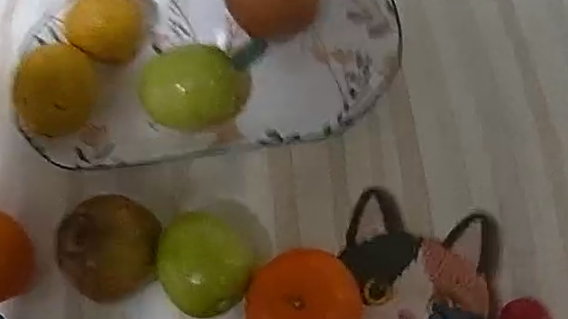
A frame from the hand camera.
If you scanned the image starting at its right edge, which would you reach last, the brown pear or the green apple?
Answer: the brown pear
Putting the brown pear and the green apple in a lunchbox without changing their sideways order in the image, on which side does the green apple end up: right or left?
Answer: right
